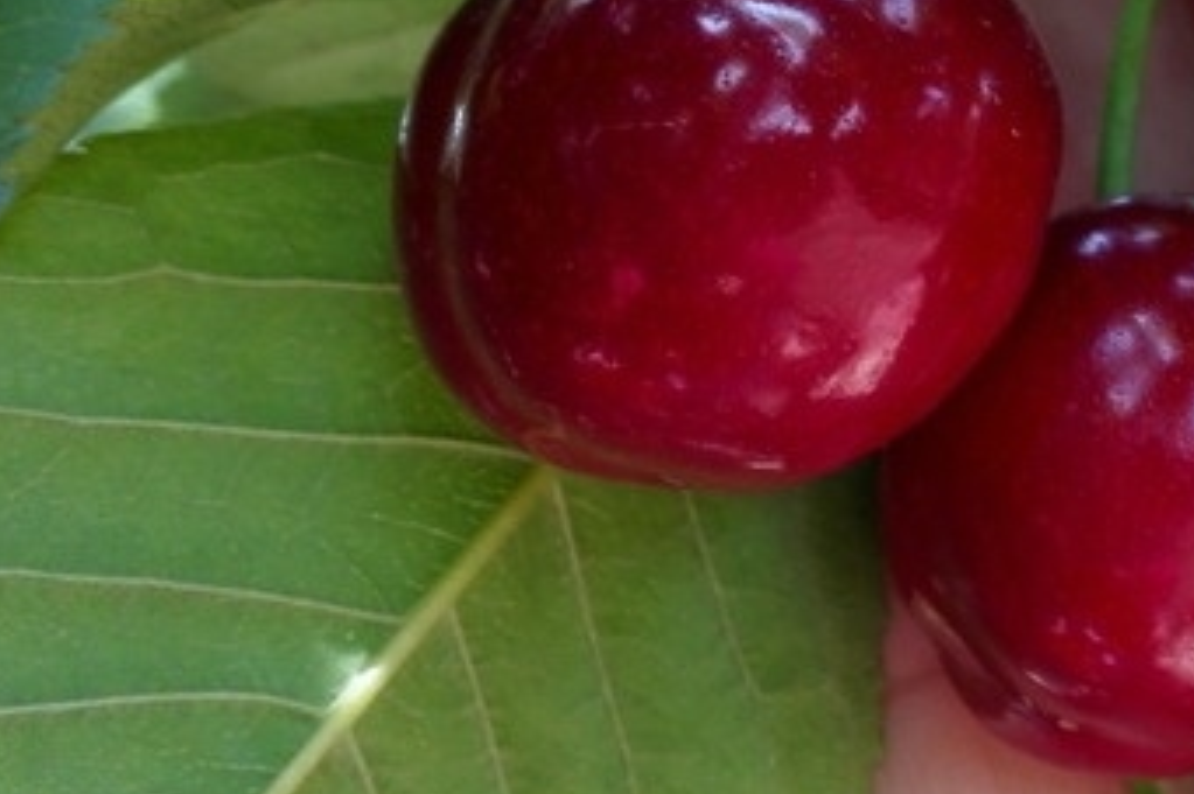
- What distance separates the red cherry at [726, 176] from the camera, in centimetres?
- around 16.7 cm
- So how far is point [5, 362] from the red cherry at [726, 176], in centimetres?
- around 3.2 cm
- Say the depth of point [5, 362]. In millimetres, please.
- around 177 mm
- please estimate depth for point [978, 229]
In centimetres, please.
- around 17.1 cm
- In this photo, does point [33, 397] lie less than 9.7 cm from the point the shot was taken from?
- nope
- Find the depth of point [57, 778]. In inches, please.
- around 6.9 in
